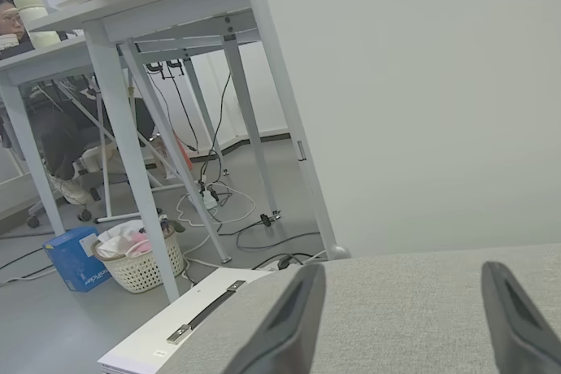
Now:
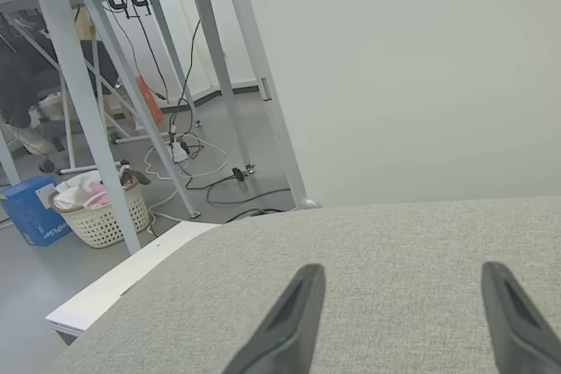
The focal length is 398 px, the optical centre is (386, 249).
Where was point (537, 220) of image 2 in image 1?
[549, 268]
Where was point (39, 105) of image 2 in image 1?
[79, 158]
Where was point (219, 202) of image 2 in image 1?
[248, 247]
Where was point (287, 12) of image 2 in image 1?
[321, 86]
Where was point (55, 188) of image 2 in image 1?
[97, 237]
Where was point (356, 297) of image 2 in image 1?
[396, 339]
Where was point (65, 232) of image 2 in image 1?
[104, 278]
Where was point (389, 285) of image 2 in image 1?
[424, 329]
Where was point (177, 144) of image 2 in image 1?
[208, 192]
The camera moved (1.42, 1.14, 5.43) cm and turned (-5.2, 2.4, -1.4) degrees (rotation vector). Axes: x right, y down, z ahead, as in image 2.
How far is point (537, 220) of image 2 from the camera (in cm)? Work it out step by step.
Match in image 1: (549, 268)
Lens distortion: small
Corrected for the turn = (549, 268) rotated by (5.2, -2.4, 1.4) degrees = (530, 236)
Parallax in y = 236 - 220 = 16 px
Pixels from centre = 236 - 249 = -13 px
Depth = (focal length * move down - pixels from centre * move ahead) / parallax = (398 * 1.14 - (-13) * 5.43) / 16 = (453.72 - (-70.59)) / 16 = 524.31 / 16 = 32.8 cm
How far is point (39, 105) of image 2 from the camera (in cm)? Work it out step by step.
Match in image 1: (79, 158)
Lens distortion: too large to triangulate
Depth ~ 197.9 cm
